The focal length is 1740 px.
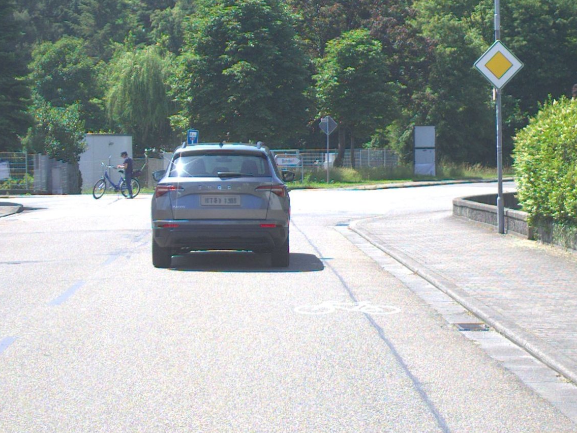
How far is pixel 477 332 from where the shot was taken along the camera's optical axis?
584 inches

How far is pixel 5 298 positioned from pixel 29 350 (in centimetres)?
484

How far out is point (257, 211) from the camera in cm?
2140

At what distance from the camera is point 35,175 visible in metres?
69.5

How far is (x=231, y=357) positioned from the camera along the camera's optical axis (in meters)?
12.8

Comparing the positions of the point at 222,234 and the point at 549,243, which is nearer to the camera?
the point at 222,234

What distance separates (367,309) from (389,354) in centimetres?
369

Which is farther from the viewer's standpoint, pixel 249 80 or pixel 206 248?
pixel 249 80

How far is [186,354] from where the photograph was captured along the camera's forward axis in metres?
12.9

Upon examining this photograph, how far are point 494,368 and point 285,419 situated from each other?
9.35 ft

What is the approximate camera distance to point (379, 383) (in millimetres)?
11380

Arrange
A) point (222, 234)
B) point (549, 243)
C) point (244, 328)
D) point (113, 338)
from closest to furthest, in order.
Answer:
point (113, 338)
point (244, 328)
point (222, 234)
point (549, 243)

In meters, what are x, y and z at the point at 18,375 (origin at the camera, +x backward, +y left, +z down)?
(-11.77, 1.83, 1.07)

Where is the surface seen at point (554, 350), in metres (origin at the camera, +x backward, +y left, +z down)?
(-13.12, -2.00, 0.99)

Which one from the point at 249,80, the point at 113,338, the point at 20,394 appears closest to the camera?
the point at 20,394

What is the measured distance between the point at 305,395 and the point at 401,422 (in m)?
1.20

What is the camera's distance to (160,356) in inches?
507

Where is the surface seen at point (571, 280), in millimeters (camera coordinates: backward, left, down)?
(-19143, -3100, 698)

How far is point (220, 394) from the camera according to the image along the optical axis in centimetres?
1096

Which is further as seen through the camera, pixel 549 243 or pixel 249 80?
pixel 249 80

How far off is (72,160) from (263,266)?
168ft

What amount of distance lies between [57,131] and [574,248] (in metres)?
47.8

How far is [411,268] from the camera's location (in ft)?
74.7
